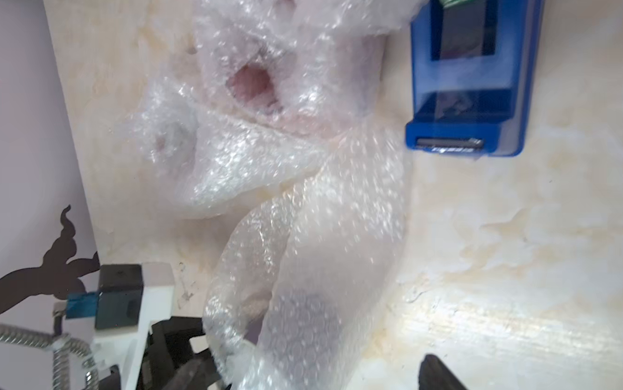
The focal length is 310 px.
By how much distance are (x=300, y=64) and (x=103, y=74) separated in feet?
1.537

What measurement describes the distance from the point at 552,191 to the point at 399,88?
0.118 m

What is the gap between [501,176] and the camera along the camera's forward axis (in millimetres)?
205

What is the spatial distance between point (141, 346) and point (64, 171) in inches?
22.58

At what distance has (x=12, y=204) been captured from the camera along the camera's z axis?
564 millimetres

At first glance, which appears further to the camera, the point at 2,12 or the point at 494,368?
the point at 2,12

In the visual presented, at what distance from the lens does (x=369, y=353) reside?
0.938 ft

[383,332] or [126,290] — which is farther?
[383,332]

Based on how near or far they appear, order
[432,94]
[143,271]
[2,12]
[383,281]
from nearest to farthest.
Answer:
1. [432,94]
2. [143,271]
3. [383,281]
4. [2,12]

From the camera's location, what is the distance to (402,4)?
14.2 cm

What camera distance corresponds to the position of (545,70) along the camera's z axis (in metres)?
0.184

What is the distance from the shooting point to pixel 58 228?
24.19 inches

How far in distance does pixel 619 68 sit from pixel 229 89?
0.222 m

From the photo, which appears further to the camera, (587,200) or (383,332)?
(383,332)

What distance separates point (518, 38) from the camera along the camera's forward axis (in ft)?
0.478

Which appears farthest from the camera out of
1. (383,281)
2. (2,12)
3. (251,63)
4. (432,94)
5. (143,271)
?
(2,12)

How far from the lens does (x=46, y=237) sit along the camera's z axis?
0.599 m

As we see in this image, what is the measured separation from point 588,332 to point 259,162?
0.234m

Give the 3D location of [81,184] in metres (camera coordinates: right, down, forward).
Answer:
(-0.473, -0.019, 0.646)

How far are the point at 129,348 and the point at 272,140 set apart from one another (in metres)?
0.170

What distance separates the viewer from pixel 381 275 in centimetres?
26.2

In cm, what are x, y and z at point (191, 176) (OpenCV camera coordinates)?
(-9.7, -1.4, 25.4)

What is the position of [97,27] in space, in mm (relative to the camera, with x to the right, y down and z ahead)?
(-325, -236, 481)
